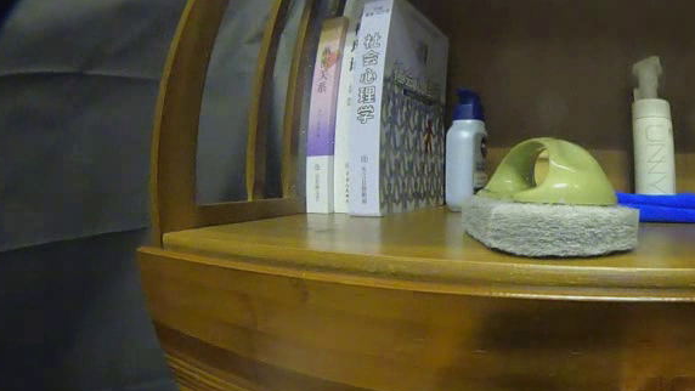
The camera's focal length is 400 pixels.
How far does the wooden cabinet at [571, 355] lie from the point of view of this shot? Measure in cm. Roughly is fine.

The depth of the wooden cabinet at [571, 355] is 11 centimeters.

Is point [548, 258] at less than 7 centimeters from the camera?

No.

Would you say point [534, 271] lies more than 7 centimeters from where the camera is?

Yes.

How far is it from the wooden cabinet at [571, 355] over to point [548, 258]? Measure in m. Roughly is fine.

Measured point to point, the wooden cabinet at [571, 355] and point [548, 258] are 0.05 meters apart.

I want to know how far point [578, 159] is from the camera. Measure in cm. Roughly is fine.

The camera sees point [578, 159] at a depth of 16 centimeters.

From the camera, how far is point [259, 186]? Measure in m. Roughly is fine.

The depth of point [259, 186] is 0.36 meters.

